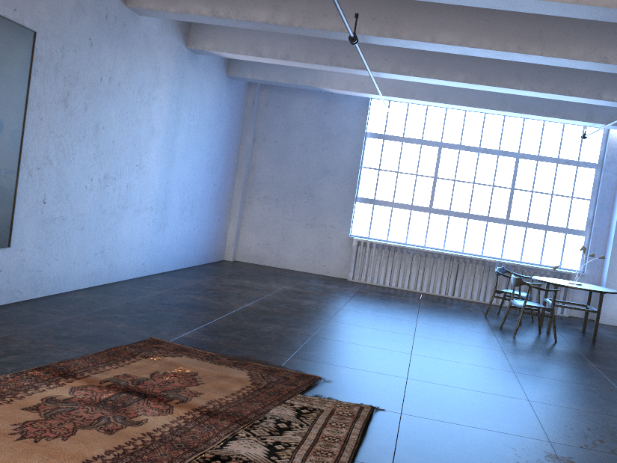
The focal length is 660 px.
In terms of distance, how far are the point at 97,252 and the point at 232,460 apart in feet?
17.8

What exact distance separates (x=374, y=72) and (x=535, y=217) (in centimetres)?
506

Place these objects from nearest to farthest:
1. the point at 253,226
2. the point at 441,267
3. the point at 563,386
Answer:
1. the point at 563,386
2. the point at 441,267
3. the point at 253,226

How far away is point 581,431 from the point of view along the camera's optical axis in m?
5.11

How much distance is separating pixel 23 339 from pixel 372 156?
29.2 feet

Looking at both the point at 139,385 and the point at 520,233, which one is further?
the point at 520,233

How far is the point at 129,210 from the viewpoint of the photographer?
916 centimetres

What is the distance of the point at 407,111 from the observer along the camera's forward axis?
13200 mm

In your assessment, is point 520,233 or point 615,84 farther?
point 520,233

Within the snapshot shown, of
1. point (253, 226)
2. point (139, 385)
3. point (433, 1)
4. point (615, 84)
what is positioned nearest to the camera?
point (139, 385)

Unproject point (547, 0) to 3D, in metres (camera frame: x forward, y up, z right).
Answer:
(5.57, 1.97, 2.04)

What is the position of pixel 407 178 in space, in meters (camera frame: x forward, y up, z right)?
(13.24, 1.07, 2.00)

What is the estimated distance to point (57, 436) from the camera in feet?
12.0

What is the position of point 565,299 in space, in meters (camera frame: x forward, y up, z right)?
(12.59, -1.32, 4.99)

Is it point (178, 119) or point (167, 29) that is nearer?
point (167, 29)

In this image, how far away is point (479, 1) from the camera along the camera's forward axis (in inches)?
232

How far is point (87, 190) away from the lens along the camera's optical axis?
8.01 metres

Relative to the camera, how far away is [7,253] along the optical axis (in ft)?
22.0

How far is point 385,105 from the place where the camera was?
38.2ft

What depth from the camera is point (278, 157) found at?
13606 millimetres

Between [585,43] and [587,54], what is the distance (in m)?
0.13

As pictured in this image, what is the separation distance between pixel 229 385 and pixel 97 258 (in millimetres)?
4160

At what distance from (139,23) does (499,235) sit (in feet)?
25.7
